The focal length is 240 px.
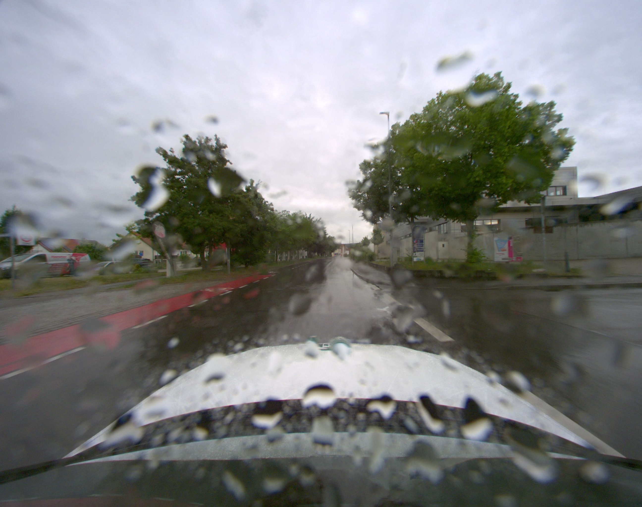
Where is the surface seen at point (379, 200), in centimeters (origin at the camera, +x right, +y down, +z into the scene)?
(425, -402, 1905)

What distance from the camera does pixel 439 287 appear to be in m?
9.53

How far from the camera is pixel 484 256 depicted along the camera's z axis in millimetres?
12993

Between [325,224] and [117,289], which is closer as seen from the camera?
[117,289]

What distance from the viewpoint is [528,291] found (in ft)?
24.6

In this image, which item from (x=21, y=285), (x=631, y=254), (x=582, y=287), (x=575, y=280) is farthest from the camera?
(x=631, y=254)

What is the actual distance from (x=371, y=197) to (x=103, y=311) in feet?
48.6

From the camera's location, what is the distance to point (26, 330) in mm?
4942

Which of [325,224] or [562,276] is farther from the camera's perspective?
[325,224]

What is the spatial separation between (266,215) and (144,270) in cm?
1028

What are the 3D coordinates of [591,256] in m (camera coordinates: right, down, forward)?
(16.54, 0.28, 14.94)

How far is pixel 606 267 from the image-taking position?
428 inches

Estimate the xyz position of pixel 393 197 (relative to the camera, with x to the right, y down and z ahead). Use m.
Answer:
(4.88, -3.88, 17.33)

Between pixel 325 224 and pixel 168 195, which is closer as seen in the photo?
pixel 168 195

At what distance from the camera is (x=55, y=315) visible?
6194 millimetres

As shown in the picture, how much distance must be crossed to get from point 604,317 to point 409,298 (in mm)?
4196

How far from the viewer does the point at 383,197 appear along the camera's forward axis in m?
16.7

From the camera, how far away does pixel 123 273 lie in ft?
57.9

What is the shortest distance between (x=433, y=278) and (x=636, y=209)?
41.3 meters

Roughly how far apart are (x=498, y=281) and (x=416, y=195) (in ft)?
27.2

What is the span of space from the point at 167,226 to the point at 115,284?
407 centimetres

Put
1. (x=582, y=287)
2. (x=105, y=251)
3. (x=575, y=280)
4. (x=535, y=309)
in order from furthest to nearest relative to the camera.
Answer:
1. (x=105, y=251)
2. (x=575, y=280)
3. (x=582, y=287)
4. (x=535, y=309)

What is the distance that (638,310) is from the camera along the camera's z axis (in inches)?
192
